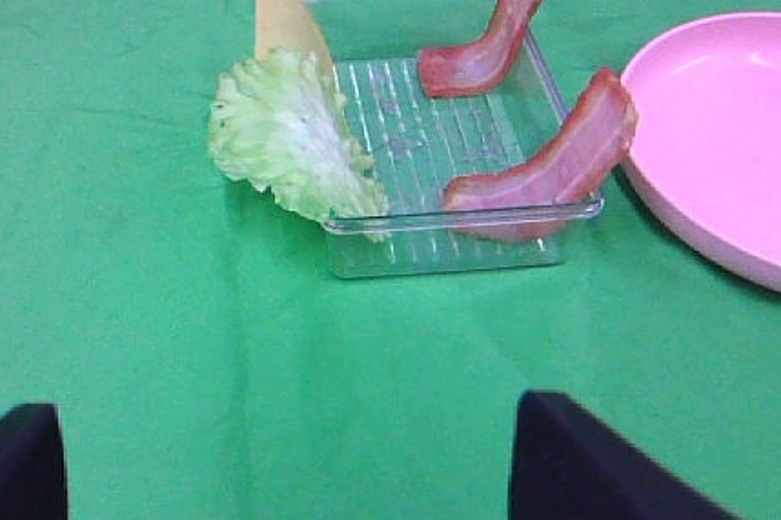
Input: Tell me how far the end effector's fingertips are from the lettuce.
A) 32 cm
B) 65 cm
Output: A
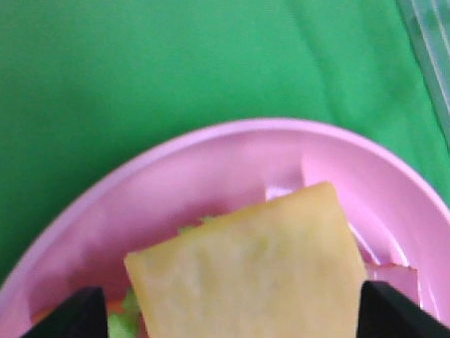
Input: Tell me how far the end effector's fingertips are from the cheese.
A) 4 cm
B) 2 cm
C) 7 cm
Output: A
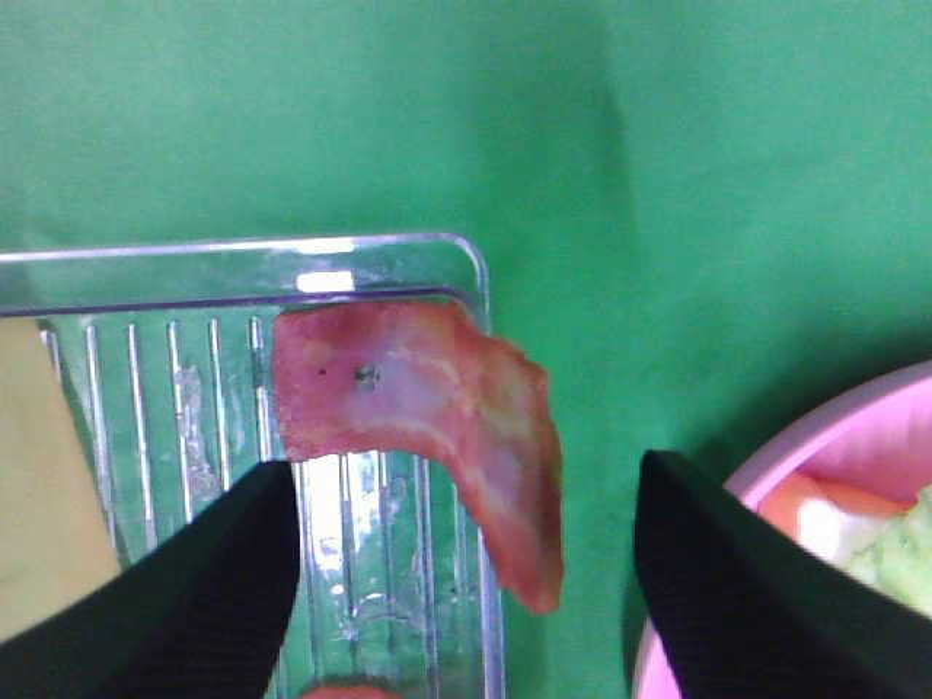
Input: Tell me how far the end effector's fingertips are from the cheese near <56, 549>.
A) 31 cm
B) 47 cm
C) 13 cm
D) 20 cm
Output: C
